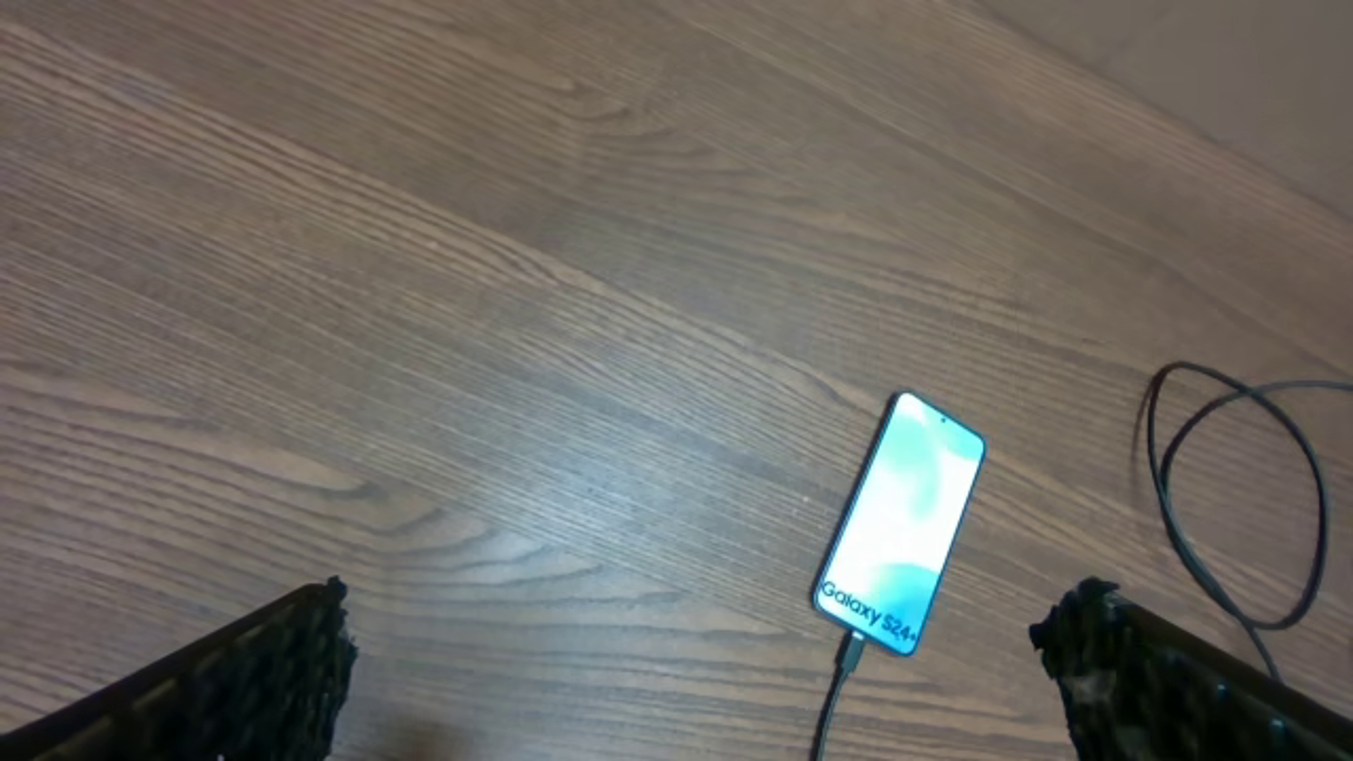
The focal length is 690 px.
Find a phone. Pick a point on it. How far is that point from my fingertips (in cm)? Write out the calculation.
Where the fingertips would meet: at (671, 624), depth ≈ 9.5 cm
Phone: at (884, 563), depth ≈ 43.0 cm
Forward = object depth - fingertip depth = 43.0 - 9.5 = 33.5 cm
Right of the fingertips ≈ 13.0 cm
Down from the fingertips ≈ 8.0 cm
Straight-line distance = √(forward² + right² + down²) = √(33.5² + 13.0² + 8.0²) = 36.8 cm
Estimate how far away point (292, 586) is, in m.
0.344
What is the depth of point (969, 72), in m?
0.561
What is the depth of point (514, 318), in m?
0.407
